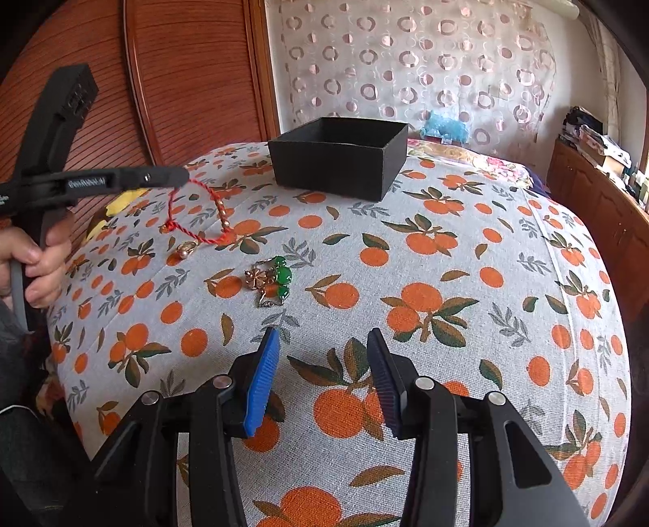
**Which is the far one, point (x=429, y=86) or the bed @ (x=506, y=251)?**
point (x=429, y=86)

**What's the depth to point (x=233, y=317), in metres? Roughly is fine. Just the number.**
0.15

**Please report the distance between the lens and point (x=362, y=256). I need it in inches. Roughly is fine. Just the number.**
7

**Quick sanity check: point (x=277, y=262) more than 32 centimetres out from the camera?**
no

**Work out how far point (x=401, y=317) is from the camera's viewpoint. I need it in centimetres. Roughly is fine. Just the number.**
14

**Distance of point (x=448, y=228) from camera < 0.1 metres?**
no

